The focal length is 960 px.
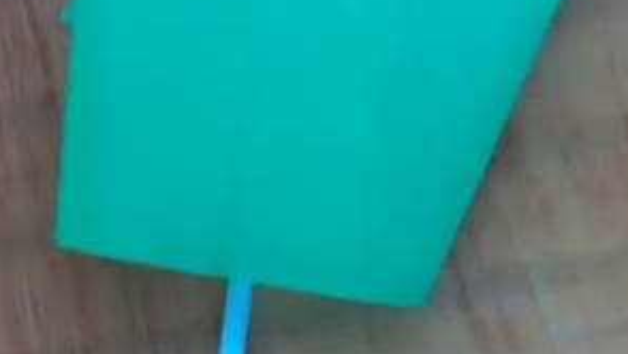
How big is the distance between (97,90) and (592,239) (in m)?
0.159

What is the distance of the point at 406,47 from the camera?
0.284 m

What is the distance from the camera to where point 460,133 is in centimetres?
28.6

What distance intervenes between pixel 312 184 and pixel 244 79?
36mm

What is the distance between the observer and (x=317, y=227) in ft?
0.923

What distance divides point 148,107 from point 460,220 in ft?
0.321

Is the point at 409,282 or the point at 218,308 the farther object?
the point at 218,308

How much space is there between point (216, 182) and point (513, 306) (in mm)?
103

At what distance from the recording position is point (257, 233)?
280 millimetres

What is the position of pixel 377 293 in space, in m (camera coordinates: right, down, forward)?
(0.019, 0.034, 0.282)

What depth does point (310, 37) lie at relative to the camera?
283mm

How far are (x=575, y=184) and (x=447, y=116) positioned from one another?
0.053 meters

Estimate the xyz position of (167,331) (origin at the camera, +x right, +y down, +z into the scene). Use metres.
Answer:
(-0.047, 0.049, 0.305)

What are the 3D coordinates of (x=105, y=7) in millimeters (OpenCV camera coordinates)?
(-60, -48, 281)

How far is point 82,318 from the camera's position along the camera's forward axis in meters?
0.305

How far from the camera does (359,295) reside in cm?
28.2

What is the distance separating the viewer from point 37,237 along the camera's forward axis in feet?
1.001

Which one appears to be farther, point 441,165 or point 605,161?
point 605,161

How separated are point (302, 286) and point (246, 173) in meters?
0.037

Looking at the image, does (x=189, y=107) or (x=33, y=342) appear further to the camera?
(x=33, y=342)

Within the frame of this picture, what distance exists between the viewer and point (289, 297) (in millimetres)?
305
